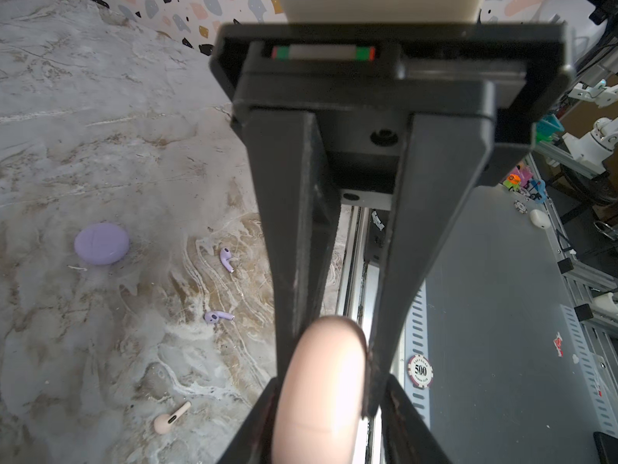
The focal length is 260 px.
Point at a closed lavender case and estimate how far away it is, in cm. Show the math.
Position in the image: (101, 244)
Edges: (101, 222), (101, 265)
Apparent span = 265 - 222 = 43 px
Actual span ≈ 4.9 cm
Distance from the camera = focal length · actual span / apparent span = 260 · 4.9 / 43 = 29.6 cm
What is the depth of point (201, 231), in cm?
36.7
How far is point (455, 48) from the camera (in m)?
0.071
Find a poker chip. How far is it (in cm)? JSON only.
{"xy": [420, 369], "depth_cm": 37.1}
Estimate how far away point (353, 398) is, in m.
0.067
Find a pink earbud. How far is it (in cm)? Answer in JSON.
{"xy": [170, 420], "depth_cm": 25.4}
